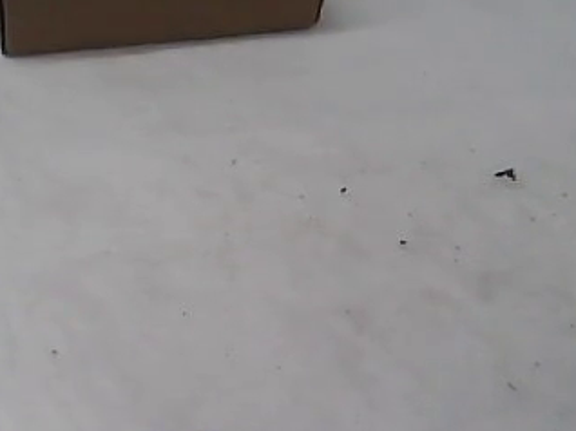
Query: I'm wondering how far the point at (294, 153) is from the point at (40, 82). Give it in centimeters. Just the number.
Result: 10.8
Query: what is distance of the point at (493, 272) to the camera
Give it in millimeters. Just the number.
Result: 317
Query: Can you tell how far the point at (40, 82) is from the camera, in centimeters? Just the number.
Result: 36.1
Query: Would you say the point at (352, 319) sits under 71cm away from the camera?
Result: Yes.
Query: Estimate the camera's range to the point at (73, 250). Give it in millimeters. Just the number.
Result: 289
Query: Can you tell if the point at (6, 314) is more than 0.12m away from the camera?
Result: Yes.
